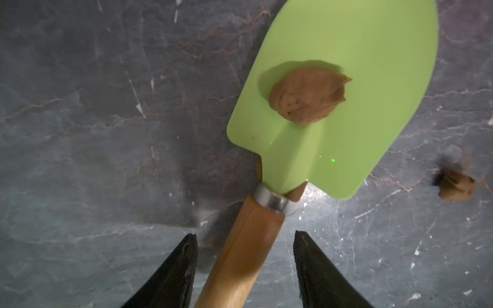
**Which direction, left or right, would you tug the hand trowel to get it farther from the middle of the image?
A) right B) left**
A

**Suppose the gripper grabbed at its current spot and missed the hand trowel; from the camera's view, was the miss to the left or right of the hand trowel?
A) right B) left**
B

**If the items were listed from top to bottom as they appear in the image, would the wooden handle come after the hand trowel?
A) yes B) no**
A

